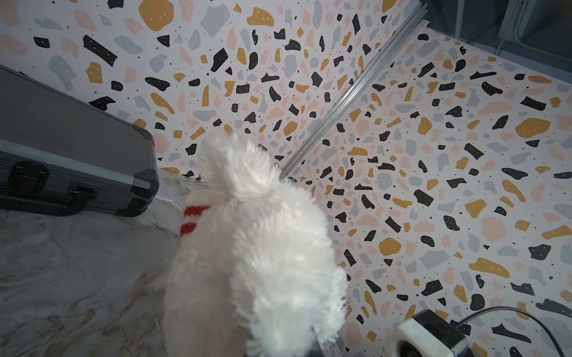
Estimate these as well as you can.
Prompt: Locate the case and estimate the distance from the camera (millimeters).
Response: (70, 148), 326 millimeters

Prompt: Compare the depth of the spot at pixel (127, 132) and the spot at pixel (61, 126); which is closer to the camera? Tell me briefly.
Response: Going with the spot at pixel (61, 126).

